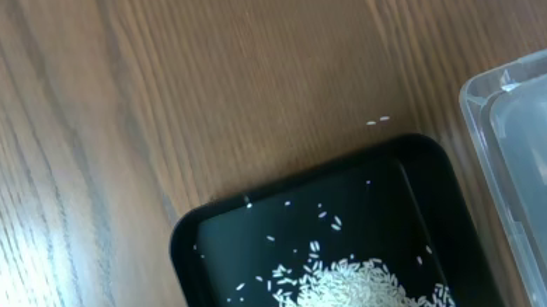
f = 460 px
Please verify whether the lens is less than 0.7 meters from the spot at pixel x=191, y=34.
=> yep
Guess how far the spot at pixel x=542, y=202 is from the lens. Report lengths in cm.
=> 34.1 centimeters
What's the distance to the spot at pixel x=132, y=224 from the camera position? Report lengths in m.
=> 0.301 meters
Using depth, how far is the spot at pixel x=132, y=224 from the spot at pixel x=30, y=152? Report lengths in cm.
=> 8.7 centimeters
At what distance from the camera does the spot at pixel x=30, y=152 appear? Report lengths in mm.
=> 293 millimeters
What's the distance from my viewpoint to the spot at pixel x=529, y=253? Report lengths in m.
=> 0.351 meters
